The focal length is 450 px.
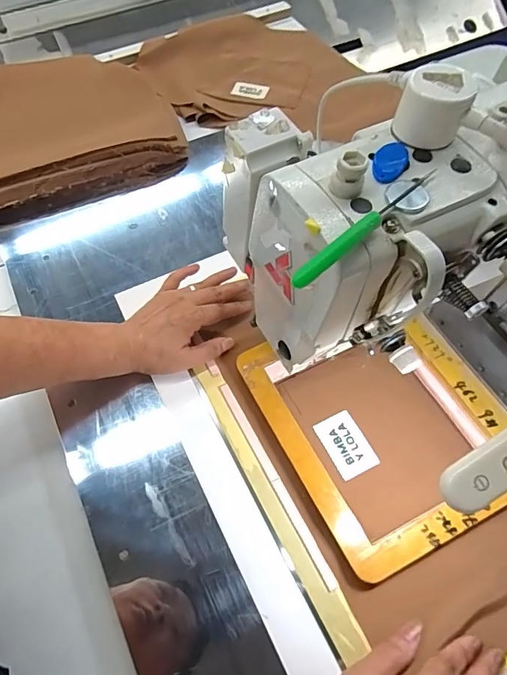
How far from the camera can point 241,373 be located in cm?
47.4

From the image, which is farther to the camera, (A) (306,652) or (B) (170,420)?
(B) (170,420)

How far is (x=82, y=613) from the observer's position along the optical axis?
387 mm

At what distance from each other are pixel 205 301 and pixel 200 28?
58.4 centimetres

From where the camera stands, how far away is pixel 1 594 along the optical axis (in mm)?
386

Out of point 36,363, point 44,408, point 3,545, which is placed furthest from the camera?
point 44,408

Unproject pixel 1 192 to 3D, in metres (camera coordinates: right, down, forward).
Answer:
(-0.339, -0.194, 0.557)

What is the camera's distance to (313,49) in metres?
0.823

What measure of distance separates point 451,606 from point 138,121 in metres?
0.682

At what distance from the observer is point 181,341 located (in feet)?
1.521

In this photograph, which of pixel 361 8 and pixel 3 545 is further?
pixel 361 8

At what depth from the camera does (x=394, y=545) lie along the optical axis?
41.1cm

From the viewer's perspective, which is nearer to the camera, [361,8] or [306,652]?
[306,652]

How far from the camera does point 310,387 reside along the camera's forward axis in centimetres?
48.9

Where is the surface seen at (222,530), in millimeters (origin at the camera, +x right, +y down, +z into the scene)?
(-32, 178, 418)

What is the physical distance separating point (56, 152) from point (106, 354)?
0.333m

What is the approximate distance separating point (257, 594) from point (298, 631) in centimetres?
4.2

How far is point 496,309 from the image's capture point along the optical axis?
1.655ft

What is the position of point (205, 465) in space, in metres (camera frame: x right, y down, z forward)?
(-0.051, 0.128, 0.448)

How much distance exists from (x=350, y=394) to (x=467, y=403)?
0.110 m

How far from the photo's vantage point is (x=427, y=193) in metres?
0.274

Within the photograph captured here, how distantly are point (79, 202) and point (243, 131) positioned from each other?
0.395 meters

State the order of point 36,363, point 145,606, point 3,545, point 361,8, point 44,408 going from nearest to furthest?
1. point 36,363
2. point 3,545
3. point 44,408
4. point 145,606
5. point 361,8
